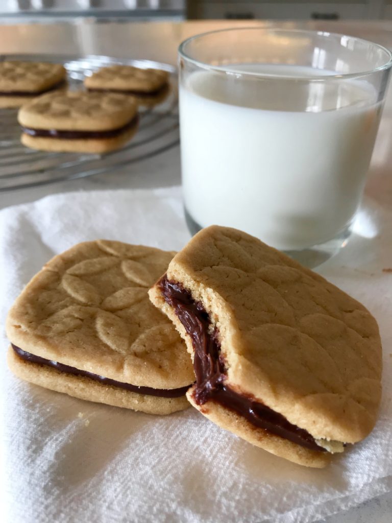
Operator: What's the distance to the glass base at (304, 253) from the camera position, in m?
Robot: 0.277 metres
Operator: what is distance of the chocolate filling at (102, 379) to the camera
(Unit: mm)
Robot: 220 millimetres
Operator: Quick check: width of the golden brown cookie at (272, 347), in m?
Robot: 0.054 metres
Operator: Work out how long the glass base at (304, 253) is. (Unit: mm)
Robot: 60 millimetres
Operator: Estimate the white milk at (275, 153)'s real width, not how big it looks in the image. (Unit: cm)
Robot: 6.7 centimetres
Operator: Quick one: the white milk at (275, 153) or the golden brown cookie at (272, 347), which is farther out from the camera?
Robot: the white milk
